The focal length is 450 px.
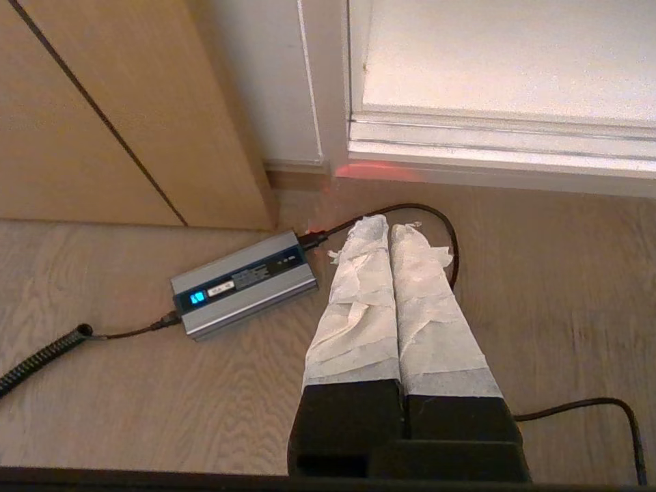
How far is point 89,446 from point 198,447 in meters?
0.176

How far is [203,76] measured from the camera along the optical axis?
495 mm

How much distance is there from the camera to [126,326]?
78.1 cm

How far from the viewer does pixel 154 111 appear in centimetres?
55.2

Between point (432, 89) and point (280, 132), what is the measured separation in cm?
31.3

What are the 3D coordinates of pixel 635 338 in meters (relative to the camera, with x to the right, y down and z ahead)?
(0.509, 0.153, 0.709)

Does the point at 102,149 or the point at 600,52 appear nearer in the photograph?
the point at 102,149

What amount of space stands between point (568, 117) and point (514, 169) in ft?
0.472

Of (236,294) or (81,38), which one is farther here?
(236,294)

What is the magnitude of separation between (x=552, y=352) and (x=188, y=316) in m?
0.595

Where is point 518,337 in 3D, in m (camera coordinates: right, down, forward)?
(0.316, 0.152, 0.721)

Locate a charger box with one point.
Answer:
(243, 283)

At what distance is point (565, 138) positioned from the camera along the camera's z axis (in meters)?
0.793

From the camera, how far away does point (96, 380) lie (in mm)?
744

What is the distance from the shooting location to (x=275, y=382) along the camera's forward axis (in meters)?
0.724

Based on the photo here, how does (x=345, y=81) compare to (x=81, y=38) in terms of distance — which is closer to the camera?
(x=81, y=38)

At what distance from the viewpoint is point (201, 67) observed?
48.3 centimetres

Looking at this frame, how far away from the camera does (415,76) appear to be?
86.7cm
